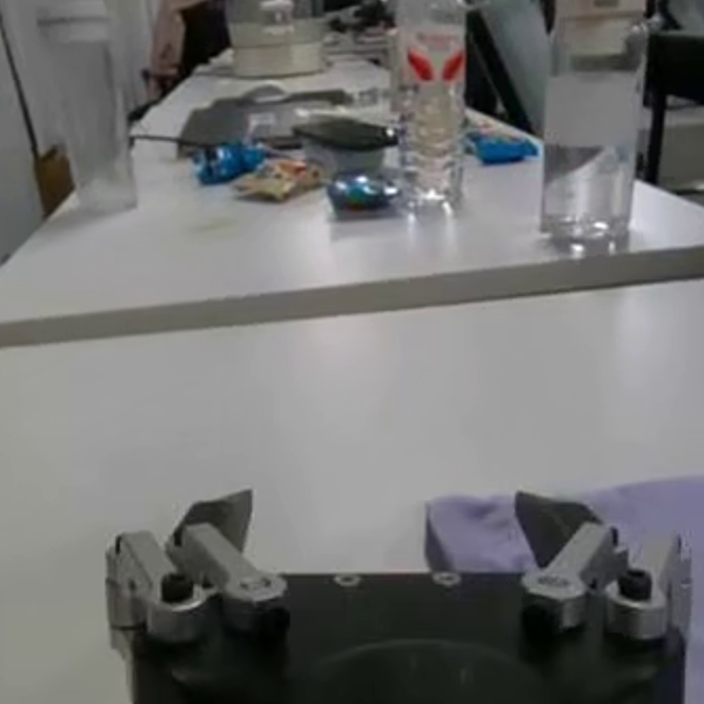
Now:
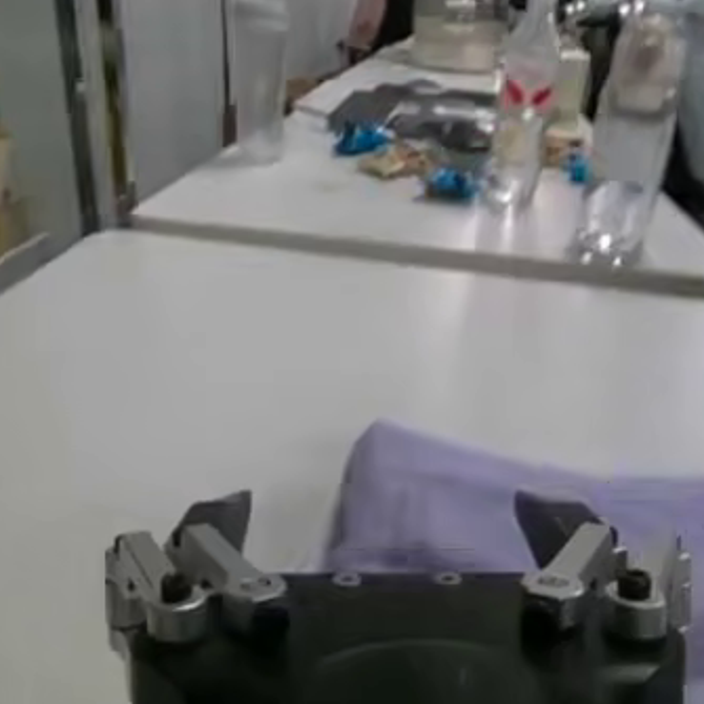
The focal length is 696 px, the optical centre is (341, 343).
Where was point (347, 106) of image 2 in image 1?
[192, 127]
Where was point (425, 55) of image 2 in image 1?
[249, 65]
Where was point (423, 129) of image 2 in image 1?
[297, 136]
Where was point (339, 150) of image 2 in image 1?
[204, 179]
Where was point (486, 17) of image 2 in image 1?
[304, 15]
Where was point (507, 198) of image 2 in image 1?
[439, 197]
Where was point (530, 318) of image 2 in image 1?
[579, 354]
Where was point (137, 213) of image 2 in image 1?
out of view
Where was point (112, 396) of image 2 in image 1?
out of view
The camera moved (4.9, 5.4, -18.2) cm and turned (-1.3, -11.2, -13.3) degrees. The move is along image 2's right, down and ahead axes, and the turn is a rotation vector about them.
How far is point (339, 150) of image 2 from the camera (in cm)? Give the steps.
Same point in image 1: (204, 179)
Lens distortion: small
Corrected for the turn = (204, 179) rotated by (1.3, 11.2, 13.3) degrees = (383, 153)
Parallax in x = 383 − 339 = 44 px
Pixels from centre = 383 − 341 = 42 px
Depth = (focal length × move right − pixels from centre × move ahead) / parallax = (696 × 4.9 − 42 × (-18.2)) / 44 = (3410.4 − (-764.4)) / 44 = 4174.8 / 44 = 94.9 cm
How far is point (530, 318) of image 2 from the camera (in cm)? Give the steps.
Same point in image 1: (579, 354)
Lens distortion: small
Corrected for the turn = (579, 354) rotated by (1.3, 11.2, 13.3) degrees = (734, 415)
Parallax in x = 734 − 530 = 204 px
Pixels from centre = 734 − 341 = 393 px
Depth = (focal length × move right − pixels from centre × move ahead) / parallax = (696 × 4.9 − 393 × (-18.2)) / 204 = (3410.4 − (-7152.6)) / 204 = 10563 / 204 = 51.8 cm
